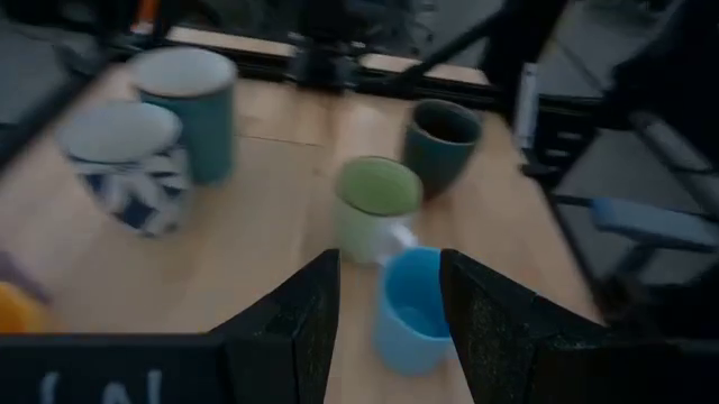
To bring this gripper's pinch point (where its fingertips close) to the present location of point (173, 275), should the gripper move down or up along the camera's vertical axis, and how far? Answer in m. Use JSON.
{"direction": "down", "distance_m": 0.044}

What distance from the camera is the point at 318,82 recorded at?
658 millimetres

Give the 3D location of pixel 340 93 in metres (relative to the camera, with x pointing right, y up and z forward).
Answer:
(-0.039, 0.206, 0.673)

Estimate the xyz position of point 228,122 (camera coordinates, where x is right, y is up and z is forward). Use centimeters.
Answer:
(-13.5, 8.3, 36.7)

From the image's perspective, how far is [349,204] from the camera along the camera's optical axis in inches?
13.65

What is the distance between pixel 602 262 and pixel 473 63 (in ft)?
1.783

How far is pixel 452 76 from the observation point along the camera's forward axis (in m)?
0.775

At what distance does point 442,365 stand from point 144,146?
0.330 m

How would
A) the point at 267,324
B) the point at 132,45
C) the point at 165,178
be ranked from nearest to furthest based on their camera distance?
the point at 267,324, the point at 165,178, the point at 132,45

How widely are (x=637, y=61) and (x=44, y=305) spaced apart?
0.955m

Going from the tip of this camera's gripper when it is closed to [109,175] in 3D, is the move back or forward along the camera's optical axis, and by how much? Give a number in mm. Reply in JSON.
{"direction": "forward", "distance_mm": 164}

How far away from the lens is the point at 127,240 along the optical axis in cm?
33.7

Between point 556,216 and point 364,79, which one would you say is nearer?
point 556,216

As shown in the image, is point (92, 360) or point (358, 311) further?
point (358, 311)

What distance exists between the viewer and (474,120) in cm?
46.7

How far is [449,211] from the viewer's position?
1.668ft

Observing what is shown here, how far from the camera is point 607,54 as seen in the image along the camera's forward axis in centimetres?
343.4

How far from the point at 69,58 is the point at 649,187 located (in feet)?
8.431

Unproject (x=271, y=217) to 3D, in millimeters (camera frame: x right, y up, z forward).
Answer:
(-97, -13, 388)

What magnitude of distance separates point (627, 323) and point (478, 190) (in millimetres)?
247

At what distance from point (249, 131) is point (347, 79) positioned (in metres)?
0.221

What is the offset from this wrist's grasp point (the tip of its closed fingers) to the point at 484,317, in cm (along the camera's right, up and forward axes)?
(1.6, -0.5, -3.3)

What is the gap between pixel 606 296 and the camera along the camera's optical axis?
417mm

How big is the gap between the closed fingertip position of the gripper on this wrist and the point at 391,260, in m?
0.206

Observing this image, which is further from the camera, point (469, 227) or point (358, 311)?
point (469, 227)

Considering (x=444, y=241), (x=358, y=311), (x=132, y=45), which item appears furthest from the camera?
(x=132, y=45)

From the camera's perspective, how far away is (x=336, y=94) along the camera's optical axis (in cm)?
66.7
